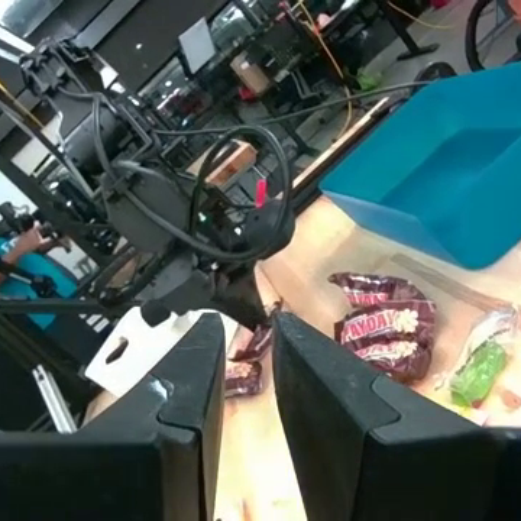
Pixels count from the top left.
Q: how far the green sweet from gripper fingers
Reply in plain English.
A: Estimated at 23.6cm.
